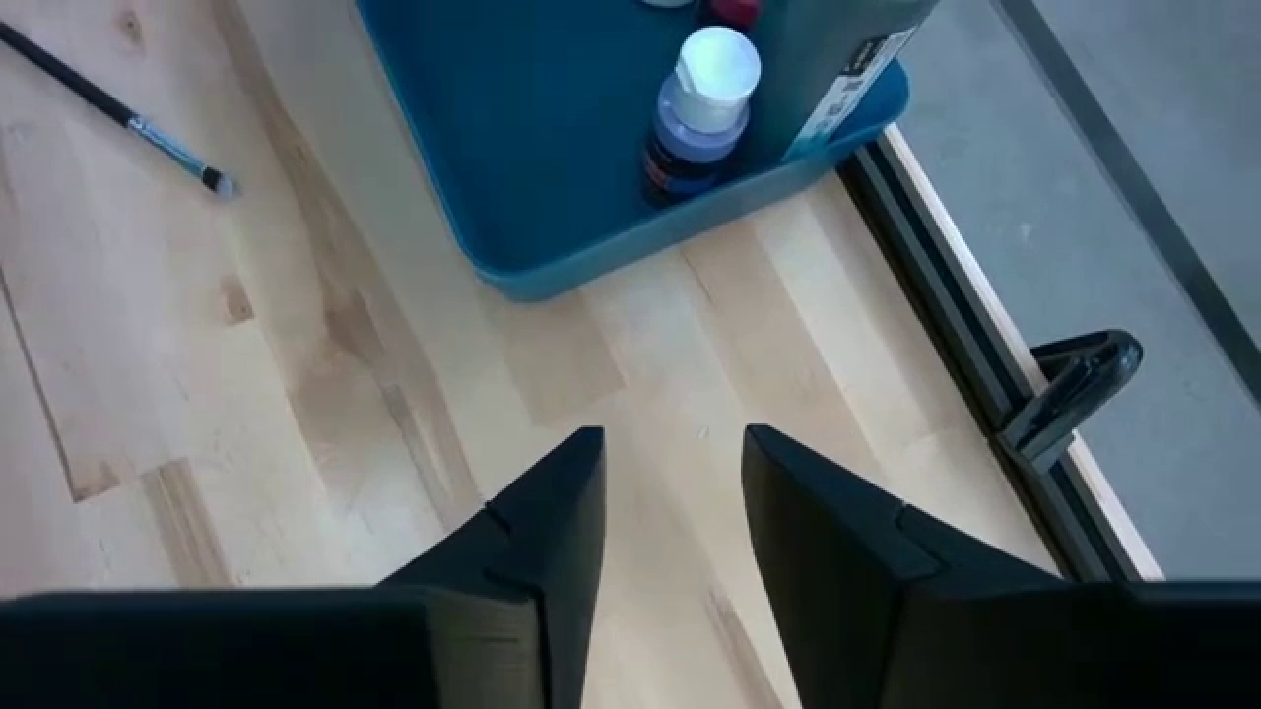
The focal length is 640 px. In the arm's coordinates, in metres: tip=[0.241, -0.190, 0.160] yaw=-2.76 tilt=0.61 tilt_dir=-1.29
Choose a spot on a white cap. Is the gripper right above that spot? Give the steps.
White cap: pixel (720, 65)
Spot straight below the gripper: (623, 490)
Gap right in the picture: about 0.024 m
Gap up in the picture: about 0.129 m
Picture right, in the arm's axes = (cos(yaw), sin(yaw)) = (cos(-2.76), sin(-2.76)) = (-0.928, -0.372)
Picture up, in the arm's axes = (-sin(yaw), cos(yaw)) = (0.372, -0.928)
Move = gap right * picture right + gap up * picture up = 0.024 * (-0.928, -0.372) + 0.129 * (0.372, -0.928) = (0.026, -0.129) m
Goal = tip + move = (0.241, -0.190) + (0.026, -0.129) = (0.267, -0.319) m
Length of the move = sqrt(0.026^2 + (-0.129)^2) = 0.132 m
Lined up (within 0.02 m)? 0.132 >= 0.02, so no
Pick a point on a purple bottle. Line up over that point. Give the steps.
Purple bottle: pixel (702, 99)
Spot straight below the gripper: (623, 490)
Gap right in the picture: about 0.019 m
Gap up in the picture: about 0.120 m
Picture right, in the arm's axes = (cos(yaw), sin(yaw)) = (cos(-2.76), sin(-2.76)) = (-0.928, -0.372)
Picture up, in the arm's axes = (-sin(yaw), cos(yaw)) = (0.372, -0.928)
Move = gap right * picture right + gap up * picture up = 0.019 * (-0.928, -0.372) + 0.120 * (0.372, -0.928) = (0.027, -0.118) m
Goal = tip + move = (0.241, -0.190) + (0.027, -0.118) = (0.268, -0.308) m
Length of the move = sqrt(0.027^2 + (-0.118)^2) = 0.121 m
Lined up to begin with (within 0.02 m)? 0.121 >= 0.02, so no
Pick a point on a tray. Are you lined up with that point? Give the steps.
Tray: pixel (527, 77)
Spot straight below the gripper: (623, 490)
Gap right in the picture: about -0.047 m
Gap up in the picture: about 0.194 m
Picture right, in the arm's axes = (cos(yaw), sin(yaw)) = (cos(-2.76), sin(-2.76)) = (-0.928, -0.372)
Picture up, in the arm's axes = (-sin(yaw), cos(yaw)) = (0.372, -0.928)
Move = gap right * picture right + gap up * picture up = -0.047 * (-0.928, -0.372) + 0.194 * (0.372, -0.928) = (0.116, -0.163) m
Goal = tip + move = (0.241, -0.190) + (0.116, -0.163) = (0.357, -0.353) m
Length of the move = sqrt(0.116^2 + (-0.163)^2) = 0.200 m
Lined up (within 0.02 m)? 0.200 >= 0.02, so no
